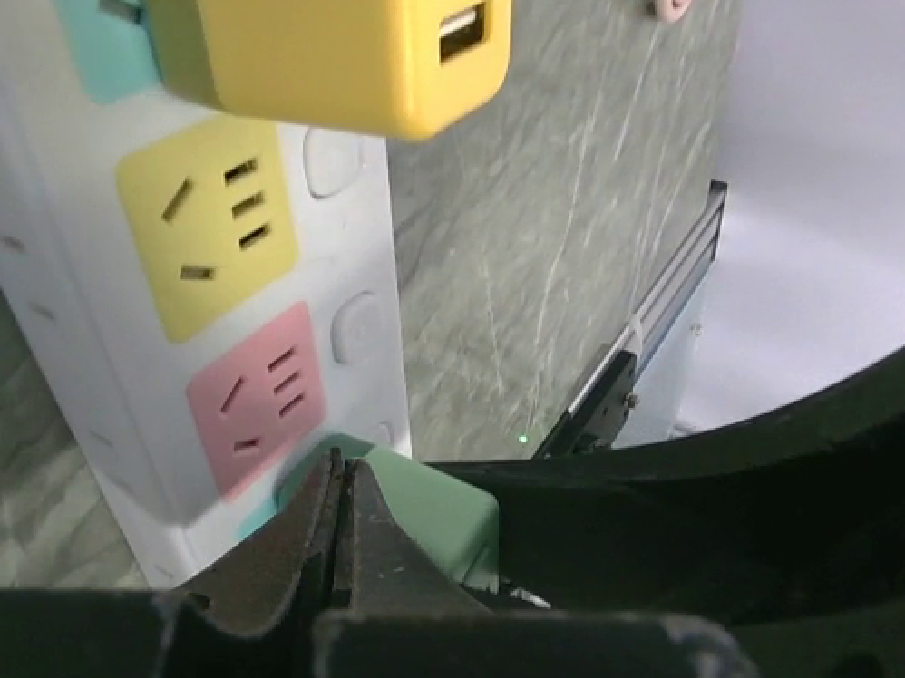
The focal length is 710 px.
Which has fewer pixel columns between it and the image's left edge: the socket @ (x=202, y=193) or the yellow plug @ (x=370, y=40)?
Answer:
the socket
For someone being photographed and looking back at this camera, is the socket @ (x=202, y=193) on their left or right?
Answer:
right
